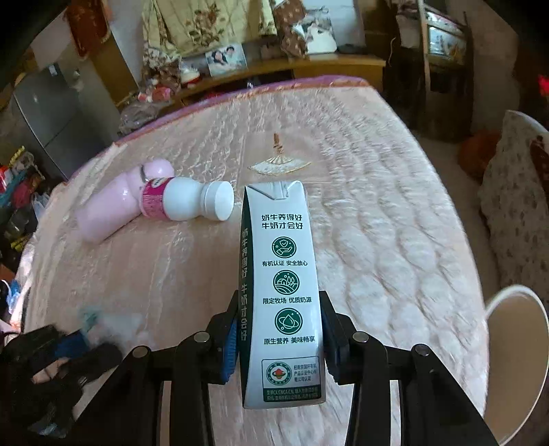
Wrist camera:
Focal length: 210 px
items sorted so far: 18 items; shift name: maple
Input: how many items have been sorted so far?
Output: 18 items have been sorted so far.
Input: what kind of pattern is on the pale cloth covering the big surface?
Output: it has a repeating pattern of small light spots all over.
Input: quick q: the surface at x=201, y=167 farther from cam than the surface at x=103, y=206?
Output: Yes.
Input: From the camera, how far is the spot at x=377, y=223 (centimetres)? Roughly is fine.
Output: 17
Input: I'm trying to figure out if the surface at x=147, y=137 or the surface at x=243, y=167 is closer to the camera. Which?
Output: surface at x=243, y=167
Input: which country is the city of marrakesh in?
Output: morocco
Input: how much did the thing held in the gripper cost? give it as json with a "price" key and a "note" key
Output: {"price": null, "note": "can't tell the price from the photo"}
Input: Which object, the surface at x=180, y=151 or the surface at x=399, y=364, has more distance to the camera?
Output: surface at x=180, y=151
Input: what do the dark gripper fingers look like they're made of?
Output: they look like black plastic or rubber.
